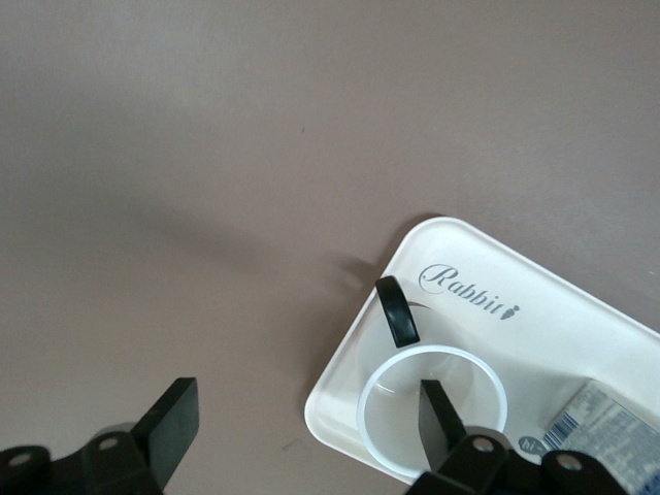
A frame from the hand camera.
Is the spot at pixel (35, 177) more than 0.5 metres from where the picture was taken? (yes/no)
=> No
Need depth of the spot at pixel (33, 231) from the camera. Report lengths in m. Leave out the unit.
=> 0.316
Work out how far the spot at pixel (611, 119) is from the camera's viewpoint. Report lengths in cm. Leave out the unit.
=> 29.8
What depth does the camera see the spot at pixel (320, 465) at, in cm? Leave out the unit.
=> 36.1
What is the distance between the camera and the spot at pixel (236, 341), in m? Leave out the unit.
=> 0.336
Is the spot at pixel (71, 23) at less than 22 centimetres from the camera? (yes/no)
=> No
